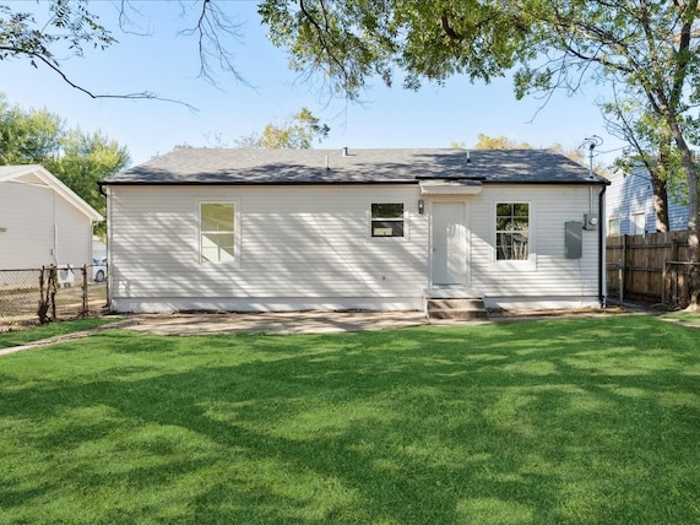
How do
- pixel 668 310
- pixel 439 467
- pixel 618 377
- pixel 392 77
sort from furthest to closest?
1. pixel 668 310
2. pixel 392 77
3. pixel 618 377
4. pixel 439 467

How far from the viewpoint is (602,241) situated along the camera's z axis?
450 inches

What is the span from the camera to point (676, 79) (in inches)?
414

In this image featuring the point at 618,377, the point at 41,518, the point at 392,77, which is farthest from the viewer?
the point at 392,77

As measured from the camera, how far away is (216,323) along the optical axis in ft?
32.5

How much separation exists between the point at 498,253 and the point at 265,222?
5735 millimetres

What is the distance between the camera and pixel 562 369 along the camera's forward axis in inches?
216

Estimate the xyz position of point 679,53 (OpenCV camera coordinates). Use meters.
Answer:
(7.34, -4.65, 10.33)

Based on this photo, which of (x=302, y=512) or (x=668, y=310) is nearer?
(x=302, y=512)

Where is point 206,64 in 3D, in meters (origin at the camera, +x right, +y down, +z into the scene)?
(-2.03, -2.81, 6.82)

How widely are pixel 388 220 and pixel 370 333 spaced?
398 cm

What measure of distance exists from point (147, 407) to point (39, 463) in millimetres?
1151

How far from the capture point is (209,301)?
11.7 m

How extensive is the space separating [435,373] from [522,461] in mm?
2294

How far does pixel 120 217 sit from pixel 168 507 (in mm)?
10335

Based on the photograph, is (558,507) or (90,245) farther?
(90,245)

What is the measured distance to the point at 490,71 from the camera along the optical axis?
837 centimetres

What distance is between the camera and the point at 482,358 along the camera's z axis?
244 inches

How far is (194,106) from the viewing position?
261 inches

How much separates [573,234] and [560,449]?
9023 mm

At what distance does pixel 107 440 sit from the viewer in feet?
11.9

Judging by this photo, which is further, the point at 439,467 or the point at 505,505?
the point at 439,467

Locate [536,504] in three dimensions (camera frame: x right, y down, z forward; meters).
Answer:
(1.05, 1.36, 2.64)
